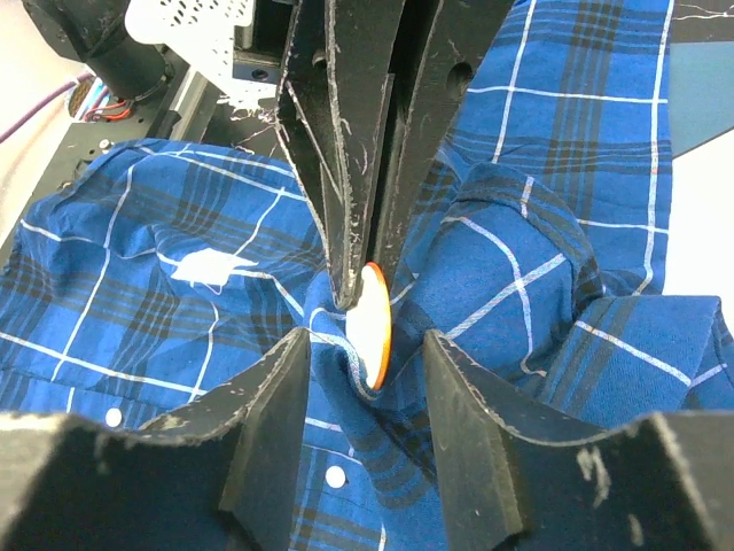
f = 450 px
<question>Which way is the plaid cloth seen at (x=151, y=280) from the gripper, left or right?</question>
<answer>Left</answer>
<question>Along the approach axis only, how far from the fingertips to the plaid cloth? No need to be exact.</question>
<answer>157 millimeters</answer>
